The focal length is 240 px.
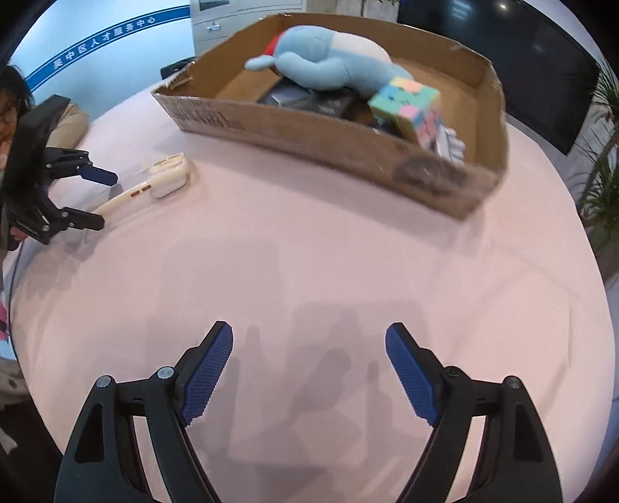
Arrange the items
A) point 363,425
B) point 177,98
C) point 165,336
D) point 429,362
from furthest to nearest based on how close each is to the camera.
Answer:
1. point 177,98
2. point 165,336
3. point 363,425
4. point 429,362

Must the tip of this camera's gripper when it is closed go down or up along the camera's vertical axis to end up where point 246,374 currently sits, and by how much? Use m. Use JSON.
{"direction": "down", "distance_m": 0.037}

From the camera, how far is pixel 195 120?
0.795 feet

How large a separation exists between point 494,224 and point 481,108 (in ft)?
0.66

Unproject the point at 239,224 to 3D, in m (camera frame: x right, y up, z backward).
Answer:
(-0.058, 0.027, -0.193)

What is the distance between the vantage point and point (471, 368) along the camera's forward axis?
0.13 meters

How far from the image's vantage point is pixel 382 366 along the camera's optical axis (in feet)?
0.45

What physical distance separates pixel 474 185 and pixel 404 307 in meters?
0.12

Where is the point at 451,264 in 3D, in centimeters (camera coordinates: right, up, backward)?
(12.5, -0.7, -18.1)

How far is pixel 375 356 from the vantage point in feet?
0.46

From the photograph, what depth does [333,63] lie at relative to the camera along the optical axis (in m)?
0.20

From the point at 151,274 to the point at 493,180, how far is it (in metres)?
0.29

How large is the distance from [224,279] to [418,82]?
1.320 feet

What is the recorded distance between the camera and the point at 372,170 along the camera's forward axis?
202mm

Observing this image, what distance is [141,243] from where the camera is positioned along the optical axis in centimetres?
17.9

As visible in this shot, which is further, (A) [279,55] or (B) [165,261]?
(A) [279,55]

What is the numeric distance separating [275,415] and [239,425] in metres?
0.02

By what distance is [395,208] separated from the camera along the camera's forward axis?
0.21 m

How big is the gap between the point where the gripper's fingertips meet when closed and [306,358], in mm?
29

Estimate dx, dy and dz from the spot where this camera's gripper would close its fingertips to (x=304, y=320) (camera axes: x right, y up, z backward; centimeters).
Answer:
(-0.4, -0.6, -2.3)

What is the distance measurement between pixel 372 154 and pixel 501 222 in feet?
0.62

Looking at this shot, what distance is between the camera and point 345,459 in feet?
0.34

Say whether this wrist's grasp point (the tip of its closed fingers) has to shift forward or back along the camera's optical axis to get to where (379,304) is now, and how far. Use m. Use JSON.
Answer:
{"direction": "forward", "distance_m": 0.031}

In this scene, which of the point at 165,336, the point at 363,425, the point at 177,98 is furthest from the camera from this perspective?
the point at 177,98

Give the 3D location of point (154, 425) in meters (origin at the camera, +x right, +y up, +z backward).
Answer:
(-0.044, -0.049, -0.044)

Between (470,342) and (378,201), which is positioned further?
(378,201)
